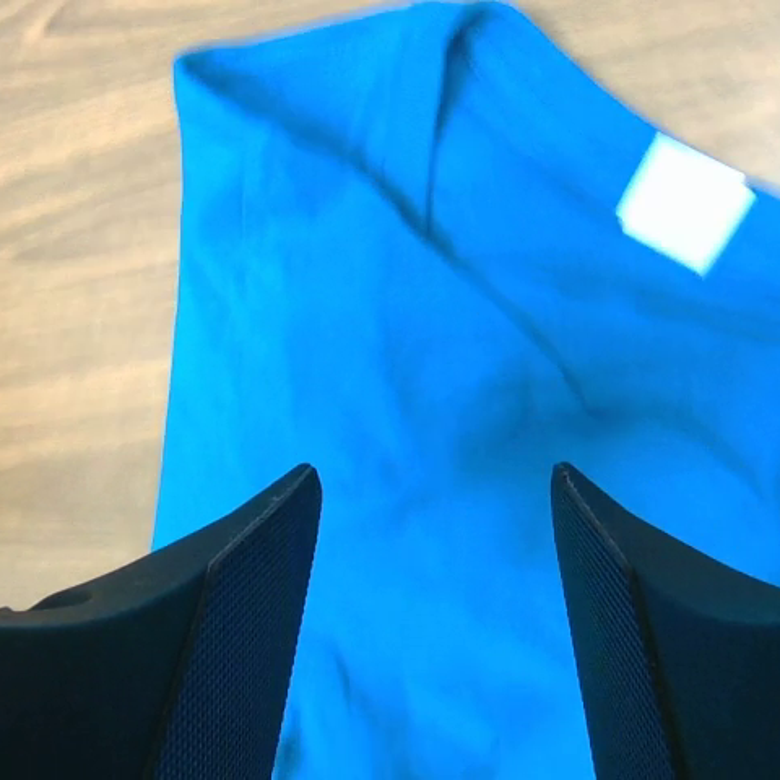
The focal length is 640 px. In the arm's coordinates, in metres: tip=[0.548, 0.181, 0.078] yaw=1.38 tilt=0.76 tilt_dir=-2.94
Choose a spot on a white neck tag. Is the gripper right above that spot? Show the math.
White neck tag: pixel (686, 202)
Where the gripper would land: (496, 428)
Gap right in the image ≈ 0.052 m
Gap up in the image ≈ 0.066 m
Image right, in the arm's axes = (cos(yaw), sin(yaw)) = (cos(1.38), sin(1.38)) = (0.190, 0.982)
Image up, in the arm's axes = (-sin(yaw), cos(yaw)) = (-0.982, 0.190)
Move = gap right · image right + gap up · image up = 0.052 · (0.190, 0.982) + 0.066 · (-0.982, 0.190) = (-0.055, 0.064) m
New position = tip + move = (0.548, 0.181) + (-0.055, 0.064) = (0.493, 0.245) m
Distance to move = √((-0.055)² + 0.064²) = 0.084 m
Lined up (within 0.02 m)? 0.084 ≥ 0.02, so no
